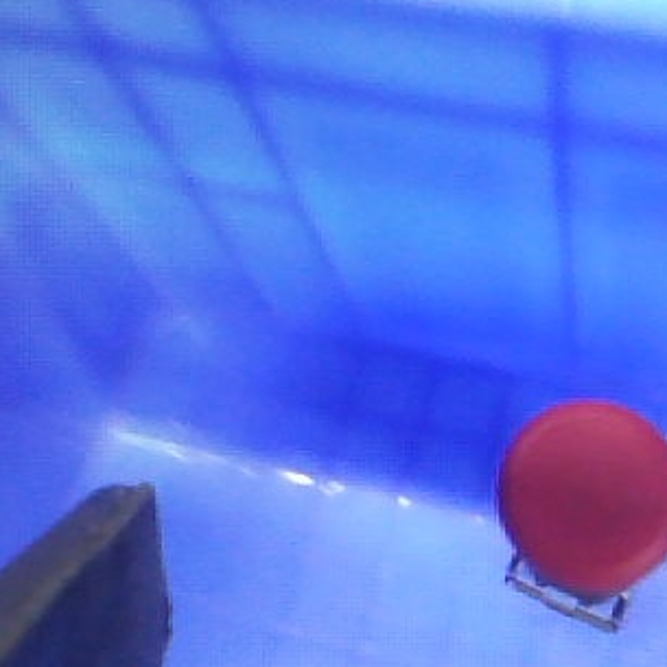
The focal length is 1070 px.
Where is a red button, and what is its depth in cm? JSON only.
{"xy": [591, 490], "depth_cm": 22.2}
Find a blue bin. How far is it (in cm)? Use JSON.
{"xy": [241, 195], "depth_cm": 26.0}
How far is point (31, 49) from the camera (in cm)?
22.6
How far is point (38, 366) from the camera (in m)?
0.284
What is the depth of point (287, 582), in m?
0.296
